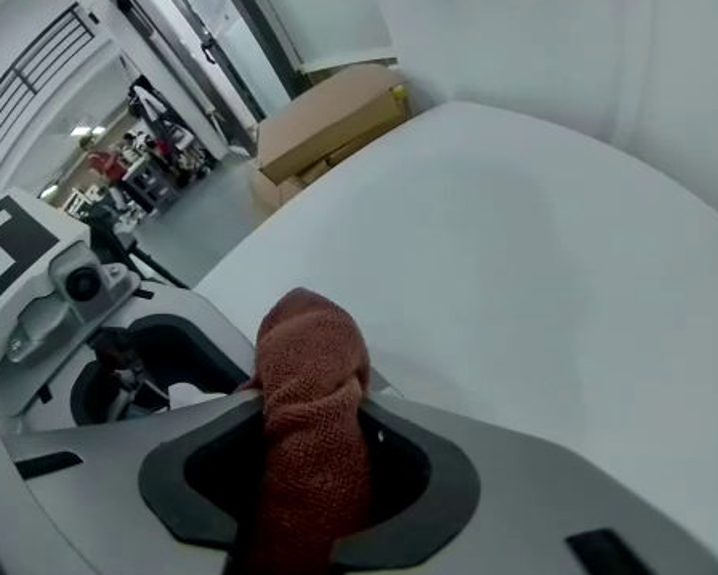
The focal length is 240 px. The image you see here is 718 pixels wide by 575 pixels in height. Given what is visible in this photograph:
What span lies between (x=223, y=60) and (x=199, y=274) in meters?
1.56

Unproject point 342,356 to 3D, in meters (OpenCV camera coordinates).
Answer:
(-0.007, 0.029, 0.101)

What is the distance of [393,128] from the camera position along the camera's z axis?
0.36 meters

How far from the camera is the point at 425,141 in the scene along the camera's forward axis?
0.31 meters

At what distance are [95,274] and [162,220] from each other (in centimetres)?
348.5

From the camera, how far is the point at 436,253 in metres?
0.22

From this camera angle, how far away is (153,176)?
239.2cm

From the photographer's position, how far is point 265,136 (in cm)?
39.5

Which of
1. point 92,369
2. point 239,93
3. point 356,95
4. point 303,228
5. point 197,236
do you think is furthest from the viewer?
point 197,236

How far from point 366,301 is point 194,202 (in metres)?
2.97

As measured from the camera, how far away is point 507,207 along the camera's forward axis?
0.718ft

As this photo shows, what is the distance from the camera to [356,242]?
254 millimetres

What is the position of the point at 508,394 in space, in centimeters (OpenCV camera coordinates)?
(10.1, 7.1, 14.8)

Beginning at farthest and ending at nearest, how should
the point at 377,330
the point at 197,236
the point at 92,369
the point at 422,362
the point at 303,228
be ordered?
the point at 197,236 > the point at 303,228 > the point at 377,330 > the point at 422,362 > the point at 92,369

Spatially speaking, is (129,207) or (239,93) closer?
(239,93)

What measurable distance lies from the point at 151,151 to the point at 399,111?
3835mm

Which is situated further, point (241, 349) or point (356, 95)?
point (356, 95)

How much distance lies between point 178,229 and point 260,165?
248.9 centimetres

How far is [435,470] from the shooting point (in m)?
0.06

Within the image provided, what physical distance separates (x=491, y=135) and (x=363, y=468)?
1.228 ft

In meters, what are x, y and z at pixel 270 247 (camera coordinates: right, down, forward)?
(-0.114, -0.052, 0.296)

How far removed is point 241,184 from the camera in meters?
2.02
